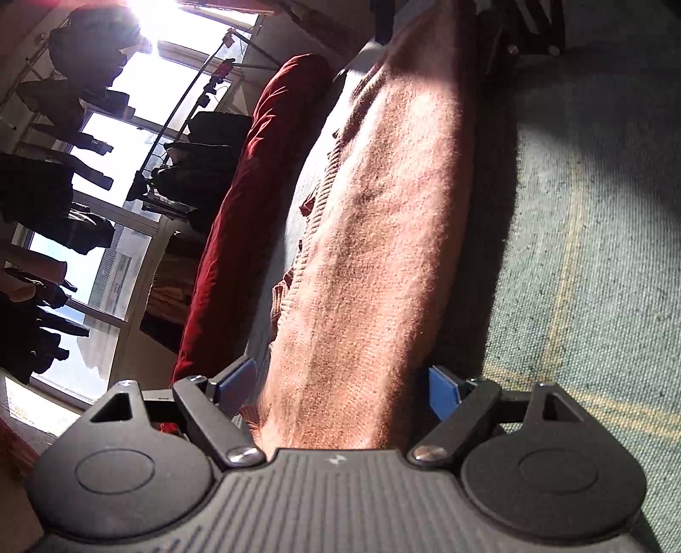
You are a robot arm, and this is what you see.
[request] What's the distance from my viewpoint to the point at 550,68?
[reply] Looks like 11.9 cm.
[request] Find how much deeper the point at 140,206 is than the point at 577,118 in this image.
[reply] 199.5 cm farther.
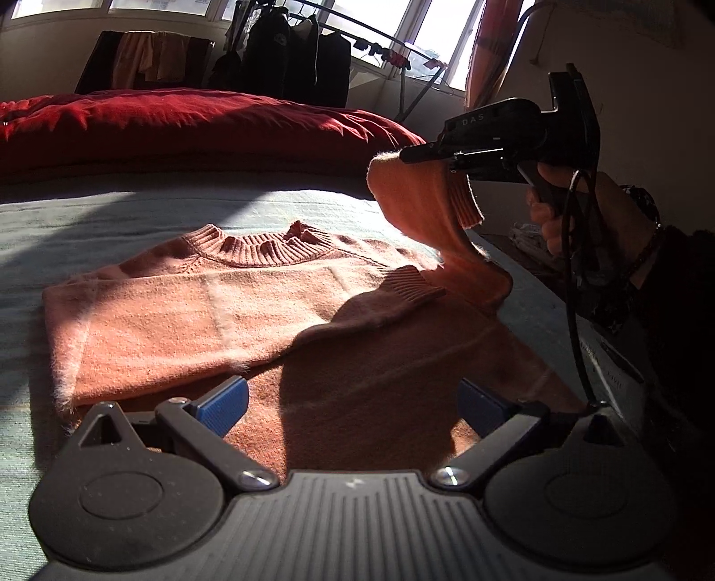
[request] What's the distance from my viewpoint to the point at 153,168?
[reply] Looks like 50.6 cm.
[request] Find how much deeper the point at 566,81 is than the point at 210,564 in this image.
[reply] 15.9 cm farther.
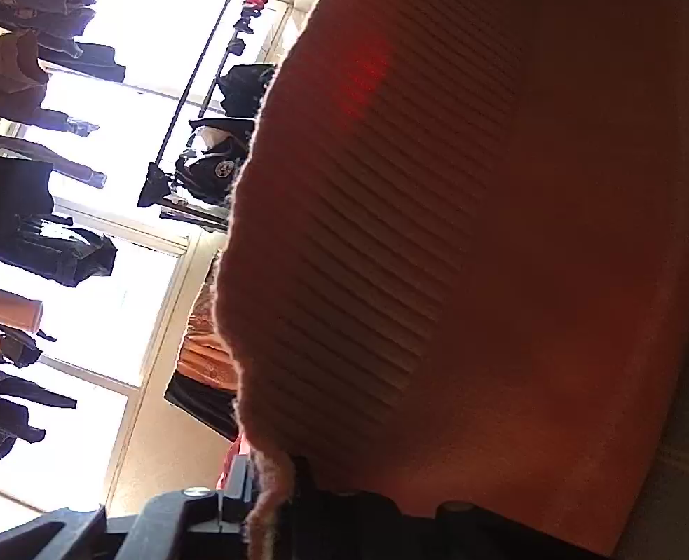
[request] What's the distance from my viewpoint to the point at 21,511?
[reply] Looks like 216.6 cm.
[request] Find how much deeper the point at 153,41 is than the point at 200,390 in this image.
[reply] 80.0 cm farther.
